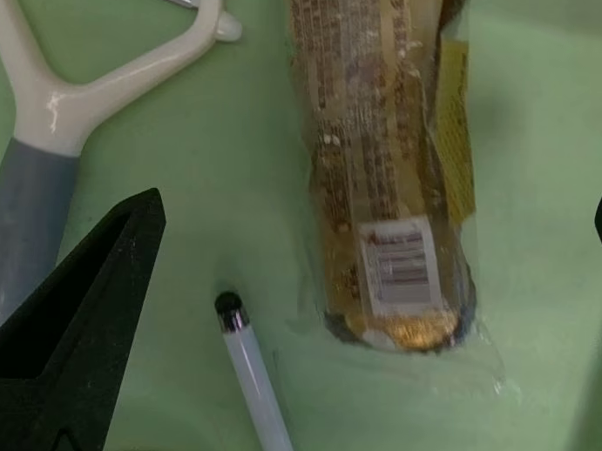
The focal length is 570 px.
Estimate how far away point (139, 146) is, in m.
0.162
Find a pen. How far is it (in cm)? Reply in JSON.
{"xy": [264, 418], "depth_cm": 18.0}
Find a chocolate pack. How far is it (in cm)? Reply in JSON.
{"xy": [378, 131], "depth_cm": 12.9}
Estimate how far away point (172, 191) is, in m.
0.165
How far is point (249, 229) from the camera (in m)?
0.169
